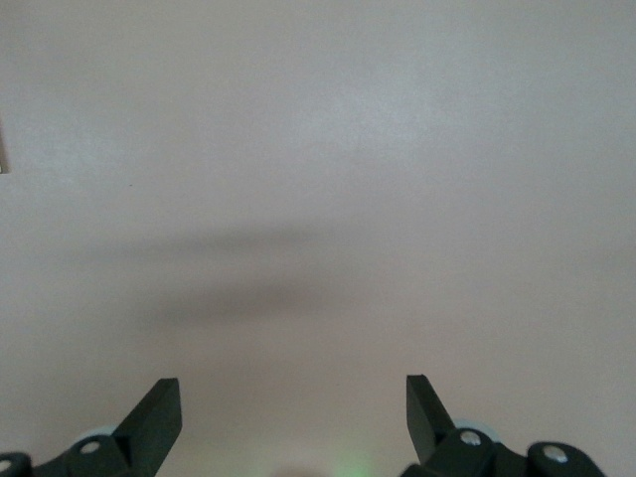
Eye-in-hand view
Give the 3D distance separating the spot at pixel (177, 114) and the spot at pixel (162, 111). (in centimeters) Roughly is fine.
approx 2 cm
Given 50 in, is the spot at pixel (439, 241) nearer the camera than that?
yes
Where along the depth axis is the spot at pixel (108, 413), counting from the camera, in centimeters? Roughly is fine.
It's roughly 64 cm from the lens.
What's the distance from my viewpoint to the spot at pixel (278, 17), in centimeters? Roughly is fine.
53 cm or so.
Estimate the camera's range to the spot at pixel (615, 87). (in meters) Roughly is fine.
The camera is 0.55 m from the spot at pixel (615, 87).
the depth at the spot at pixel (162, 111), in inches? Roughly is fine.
The spot at pixel (162, 111) sits about 22 in away.
